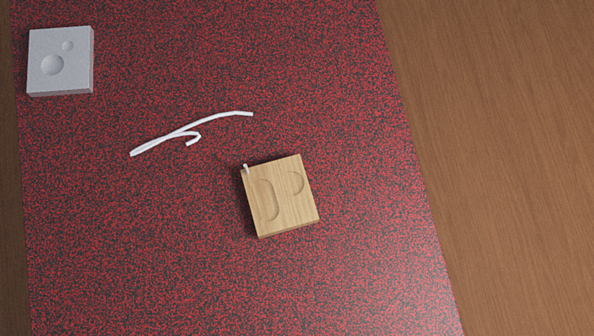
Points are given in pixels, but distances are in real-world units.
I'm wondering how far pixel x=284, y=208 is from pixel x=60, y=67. ~0.46 m
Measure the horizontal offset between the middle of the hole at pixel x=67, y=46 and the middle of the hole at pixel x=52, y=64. ~0.04 m
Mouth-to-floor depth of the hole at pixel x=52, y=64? ~0.01 m
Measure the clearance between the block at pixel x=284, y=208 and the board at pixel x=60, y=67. ~0.29 m
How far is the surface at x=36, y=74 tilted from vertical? ~90 degrees
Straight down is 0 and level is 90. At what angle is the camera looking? ~15 degrees
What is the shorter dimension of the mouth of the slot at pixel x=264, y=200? ~0.04 m
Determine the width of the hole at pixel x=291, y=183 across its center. ~0.04 m
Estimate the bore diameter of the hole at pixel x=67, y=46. ~0.02 m
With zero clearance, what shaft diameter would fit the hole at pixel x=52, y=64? ~0.04 m
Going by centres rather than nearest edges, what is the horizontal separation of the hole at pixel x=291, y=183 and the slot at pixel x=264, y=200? ~0.05 m
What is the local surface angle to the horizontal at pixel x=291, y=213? ~0 degrees
